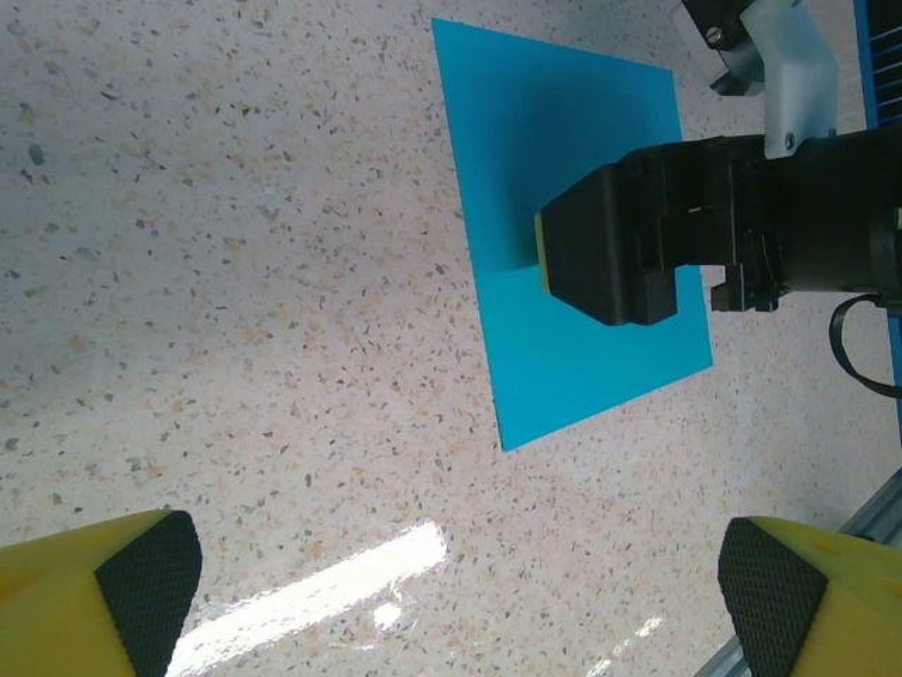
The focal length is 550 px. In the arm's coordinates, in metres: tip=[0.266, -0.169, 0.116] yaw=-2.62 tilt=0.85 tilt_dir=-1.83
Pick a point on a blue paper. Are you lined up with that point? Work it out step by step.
Blue paper: at (543, 113)
Going straight down, the gripper lands at: (253, 466)
Error right in the picture ≈ 0.134 m
Error up in the picture ≈ 0.162 m
Picture right, in the arm's axes = (cos(yaw), sin(yaw)) = (cos(-2.62), sin(-2.62)) = (-0.867, -0.498)
Picture up, in the arm's axes = (-sin(yaw), cos(yaw)) = (0.498, -0.867)
Move = error right × picture right + error up × picture up = 0.134 × (-0.867, -0.498) + 0.162 × (0.498, -0.867) = (-0.036, -0.207) m
Target = tip + move = (0.266, -0.169) + (-0.036, -0.207) = (0.230, -0.376) m
Distance to move = √((-0.036)² + (-0.207)²) = 0.210 m
Lined up (within 0.02 m)? 0.210 ≥ 0.02, so no
